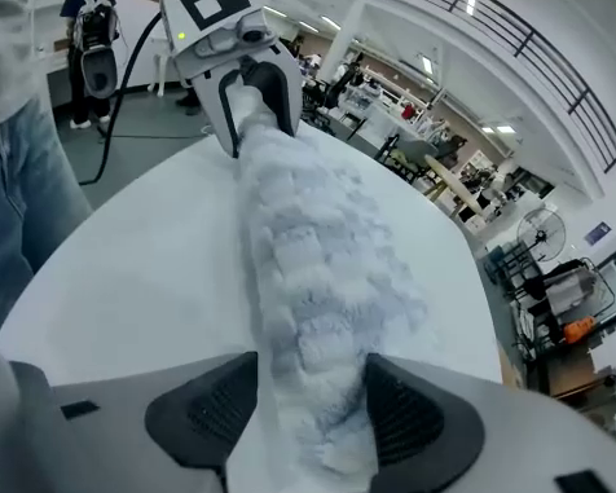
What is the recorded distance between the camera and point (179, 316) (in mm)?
113

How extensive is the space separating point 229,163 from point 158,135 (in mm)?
2012

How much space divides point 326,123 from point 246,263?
3412 millimetres

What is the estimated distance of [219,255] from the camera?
150mm

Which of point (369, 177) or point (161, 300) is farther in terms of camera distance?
point (369, 177)

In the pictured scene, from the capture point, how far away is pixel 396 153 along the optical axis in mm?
1906

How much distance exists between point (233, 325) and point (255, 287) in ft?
0.11

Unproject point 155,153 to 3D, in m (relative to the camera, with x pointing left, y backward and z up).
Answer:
(1.254, -1.308, 0.791)

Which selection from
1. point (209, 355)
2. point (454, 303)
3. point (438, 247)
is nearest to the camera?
point (209, 355)

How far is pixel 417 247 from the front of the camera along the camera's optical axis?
0.28 m

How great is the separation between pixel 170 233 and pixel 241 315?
3.62 inches

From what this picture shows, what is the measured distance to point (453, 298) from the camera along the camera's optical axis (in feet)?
0.83

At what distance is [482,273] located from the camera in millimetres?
2424

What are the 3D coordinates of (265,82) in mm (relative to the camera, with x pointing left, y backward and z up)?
(47, -186, 188)

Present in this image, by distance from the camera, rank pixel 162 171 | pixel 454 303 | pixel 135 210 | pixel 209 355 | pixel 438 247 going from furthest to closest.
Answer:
pixel 438 247 > pixel 454 303 > pixel 162 171 > pixel 135 210 > pixel 209 355

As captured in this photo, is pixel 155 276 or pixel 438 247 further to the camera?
pixel 438 247

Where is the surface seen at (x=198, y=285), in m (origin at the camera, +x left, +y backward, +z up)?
(0.080, -0.130, -0.028)

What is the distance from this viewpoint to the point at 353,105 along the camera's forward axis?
12.478 feet

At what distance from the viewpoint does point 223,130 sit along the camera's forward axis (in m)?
0.17

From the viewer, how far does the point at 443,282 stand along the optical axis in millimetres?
261

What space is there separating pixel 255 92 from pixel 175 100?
9.521 feet

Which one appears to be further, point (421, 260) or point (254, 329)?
point (421, 260)

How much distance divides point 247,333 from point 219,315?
24 millimetres
